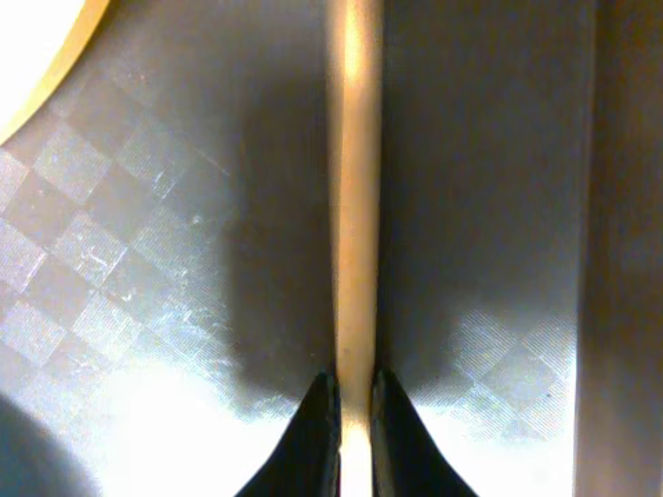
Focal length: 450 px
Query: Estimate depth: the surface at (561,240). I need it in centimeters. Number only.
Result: 8.6
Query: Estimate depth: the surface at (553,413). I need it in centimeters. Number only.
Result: 9.5
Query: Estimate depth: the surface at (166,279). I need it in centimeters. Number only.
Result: 9.6
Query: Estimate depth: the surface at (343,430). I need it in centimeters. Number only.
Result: 9.5
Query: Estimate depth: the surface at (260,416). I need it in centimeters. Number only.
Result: 10.2
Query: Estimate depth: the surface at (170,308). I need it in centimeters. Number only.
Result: 9.8
